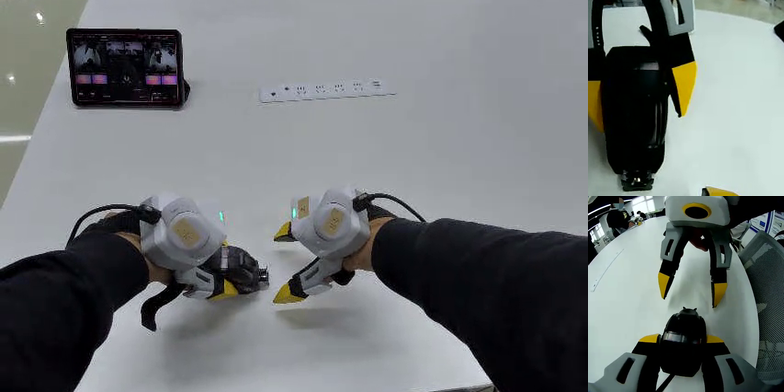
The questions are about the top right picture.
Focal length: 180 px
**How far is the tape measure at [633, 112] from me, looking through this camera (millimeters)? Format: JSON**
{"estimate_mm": 116}

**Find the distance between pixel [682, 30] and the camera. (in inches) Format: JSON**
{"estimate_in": 5.3}

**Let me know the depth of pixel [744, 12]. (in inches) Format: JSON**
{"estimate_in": 103.3}

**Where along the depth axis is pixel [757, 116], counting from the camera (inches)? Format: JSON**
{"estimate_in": 9.1}

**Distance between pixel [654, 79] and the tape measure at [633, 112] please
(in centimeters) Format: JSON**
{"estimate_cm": 2.6}

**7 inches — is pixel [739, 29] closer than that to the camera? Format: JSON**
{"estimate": false}

